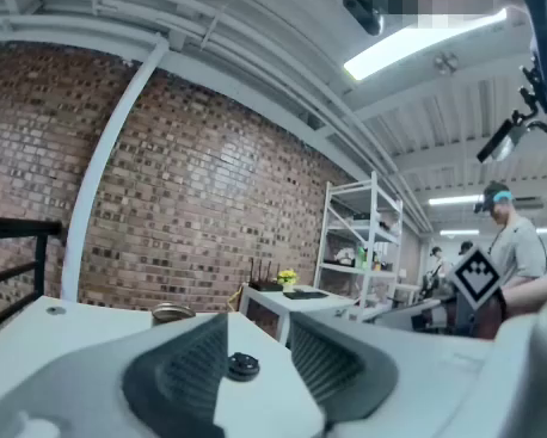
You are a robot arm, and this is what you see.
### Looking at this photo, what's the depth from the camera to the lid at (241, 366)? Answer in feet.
1.1 ft.

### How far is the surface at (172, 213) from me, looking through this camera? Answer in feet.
3.7 ft.

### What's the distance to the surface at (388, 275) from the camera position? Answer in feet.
6.1 ft.

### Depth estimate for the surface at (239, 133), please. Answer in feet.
4.9 ft.

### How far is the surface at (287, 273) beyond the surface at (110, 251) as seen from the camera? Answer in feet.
2.0 ft.

